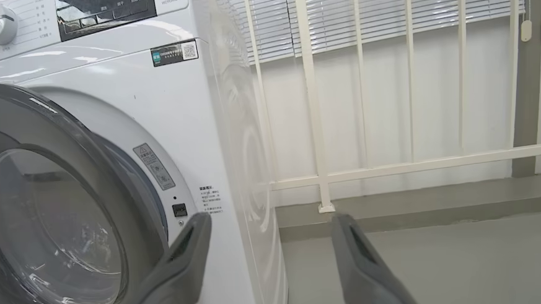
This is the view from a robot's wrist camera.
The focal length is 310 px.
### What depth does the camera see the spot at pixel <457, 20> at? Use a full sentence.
The spot at pixel <457, 20> has a depth from the camera of 1.29 m.

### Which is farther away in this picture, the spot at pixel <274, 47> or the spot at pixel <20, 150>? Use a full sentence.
From the camera's viewpoint, the farther of the spot at pixel <274, 47> and the spot at pixel <20, 150> is the spot at pixel <274, 47>.

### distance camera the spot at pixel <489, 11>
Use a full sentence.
The range from the camera to the spot at pixel <489, 11> is 1.27 m.

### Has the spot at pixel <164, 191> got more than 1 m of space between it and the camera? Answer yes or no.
No.

